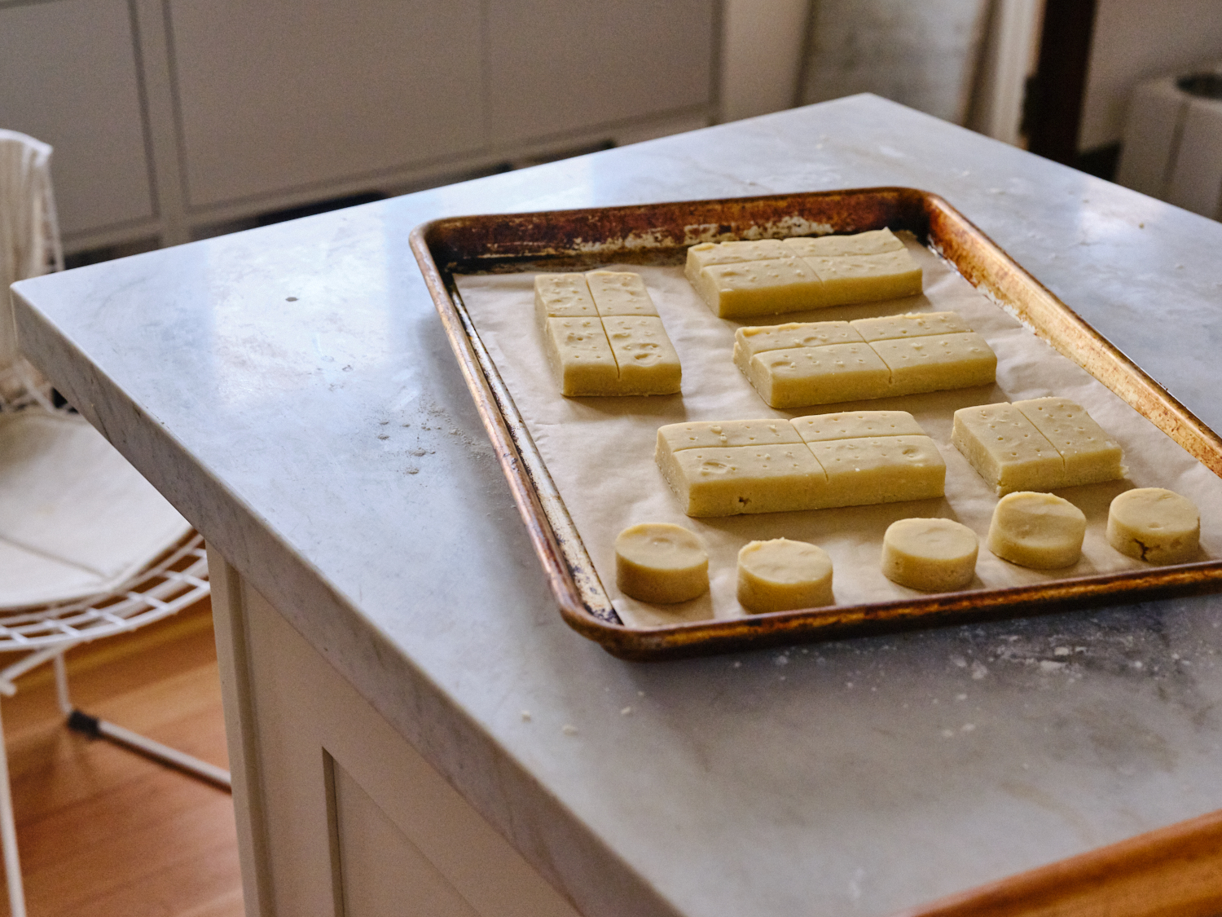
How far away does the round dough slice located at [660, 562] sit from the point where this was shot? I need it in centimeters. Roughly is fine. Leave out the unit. 83
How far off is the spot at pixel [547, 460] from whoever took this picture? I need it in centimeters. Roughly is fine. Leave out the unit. 95
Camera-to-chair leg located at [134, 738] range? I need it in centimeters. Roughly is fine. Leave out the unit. 177
